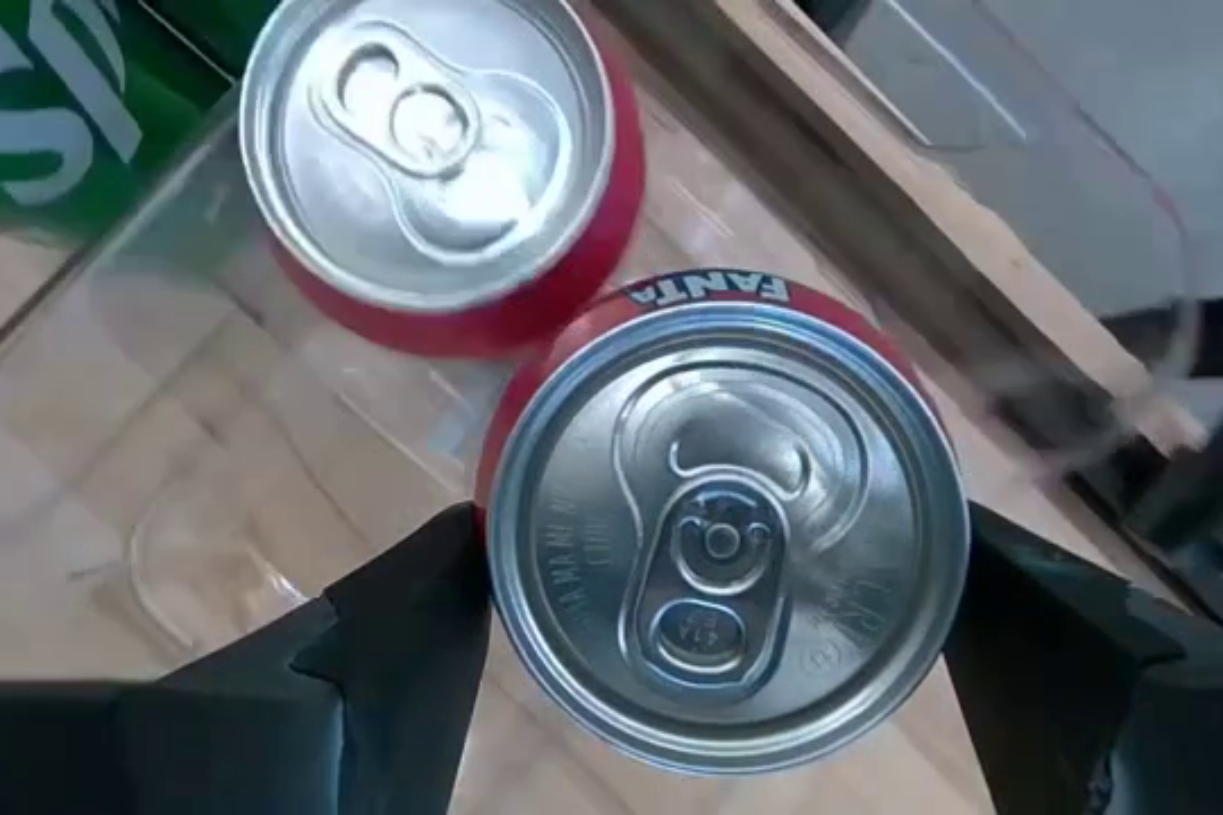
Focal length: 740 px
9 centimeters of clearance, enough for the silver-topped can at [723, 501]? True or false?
true
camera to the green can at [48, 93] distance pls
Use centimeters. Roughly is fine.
roughly 14 centimeters
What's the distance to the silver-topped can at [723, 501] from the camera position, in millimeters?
roughly 83 millimeters
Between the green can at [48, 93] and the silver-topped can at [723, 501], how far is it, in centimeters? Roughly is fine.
roughly 15 centimeters
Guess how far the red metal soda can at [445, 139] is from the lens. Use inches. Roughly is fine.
roughly 4 inches
